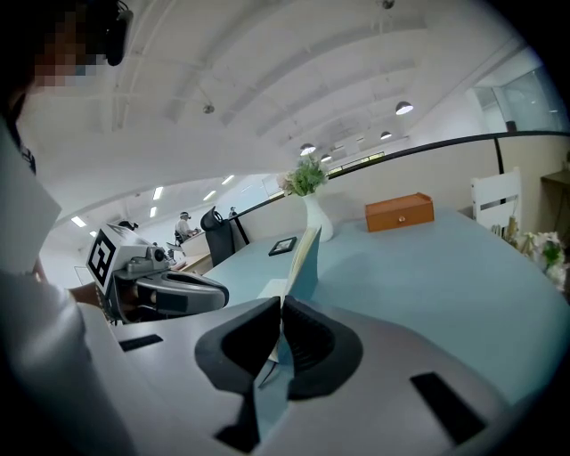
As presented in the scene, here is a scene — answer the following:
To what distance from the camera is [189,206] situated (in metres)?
4.67

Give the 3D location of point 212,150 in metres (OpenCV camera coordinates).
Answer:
(-1.689, -1.885, 2.674)

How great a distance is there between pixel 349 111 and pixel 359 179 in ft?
16.69

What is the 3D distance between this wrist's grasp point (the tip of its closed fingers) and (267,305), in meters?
0.02

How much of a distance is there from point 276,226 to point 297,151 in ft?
17.45

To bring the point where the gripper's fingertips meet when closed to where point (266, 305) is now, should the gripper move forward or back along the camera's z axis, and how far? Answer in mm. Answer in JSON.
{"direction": "back", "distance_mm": 18}

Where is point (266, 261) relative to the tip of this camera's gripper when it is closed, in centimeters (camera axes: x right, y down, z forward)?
(-6.8, 7.8, 46.2)

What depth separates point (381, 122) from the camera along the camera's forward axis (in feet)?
11.80

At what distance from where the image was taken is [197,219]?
496.9 centimetres

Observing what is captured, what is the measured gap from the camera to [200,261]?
128.9 centimetres

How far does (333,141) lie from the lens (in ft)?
16.08

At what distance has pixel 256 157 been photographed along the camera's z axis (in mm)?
3810

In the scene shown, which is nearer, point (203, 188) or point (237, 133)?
point (237, 133)

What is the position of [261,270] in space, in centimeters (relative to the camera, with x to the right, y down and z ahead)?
(-8.9, 15.3, 50.6)

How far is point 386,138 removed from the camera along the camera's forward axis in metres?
3.81

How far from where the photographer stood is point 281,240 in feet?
2.58

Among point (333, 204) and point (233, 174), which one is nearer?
point (333, 204)

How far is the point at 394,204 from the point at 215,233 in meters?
1.23

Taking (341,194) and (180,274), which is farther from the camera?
(341,194)

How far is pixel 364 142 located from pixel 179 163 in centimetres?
626.9

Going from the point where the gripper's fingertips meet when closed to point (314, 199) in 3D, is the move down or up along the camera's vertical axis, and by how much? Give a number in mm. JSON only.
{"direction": "up", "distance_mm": 174}

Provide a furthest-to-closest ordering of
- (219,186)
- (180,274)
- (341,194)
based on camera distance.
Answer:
(219,186) → (341,194) → (180,274)

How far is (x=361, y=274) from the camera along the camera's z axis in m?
0.28

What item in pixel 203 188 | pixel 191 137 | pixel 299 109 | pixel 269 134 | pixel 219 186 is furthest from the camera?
pixel 219 186

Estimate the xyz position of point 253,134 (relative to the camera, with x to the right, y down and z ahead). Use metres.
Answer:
(-0.978, -3.077, 3.672)

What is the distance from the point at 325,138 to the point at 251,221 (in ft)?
18.03

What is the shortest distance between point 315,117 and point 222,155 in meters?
3.20
